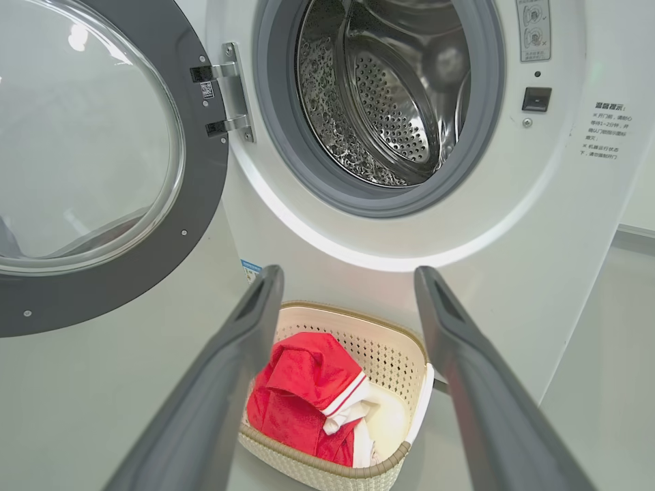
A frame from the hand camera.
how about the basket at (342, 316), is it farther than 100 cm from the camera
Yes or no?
No
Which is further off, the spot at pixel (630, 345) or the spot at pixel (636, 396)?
spot at pixel (630, 345)
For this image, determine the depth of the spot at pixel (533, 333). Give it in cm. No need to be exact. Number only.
39
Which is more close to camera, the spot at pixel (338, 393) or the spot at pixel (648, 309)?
spot at pixel (338, 393)
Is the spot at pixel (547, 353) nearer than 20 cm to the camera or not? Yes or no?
No
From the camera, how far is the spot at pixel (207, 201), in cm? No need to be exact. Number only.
49
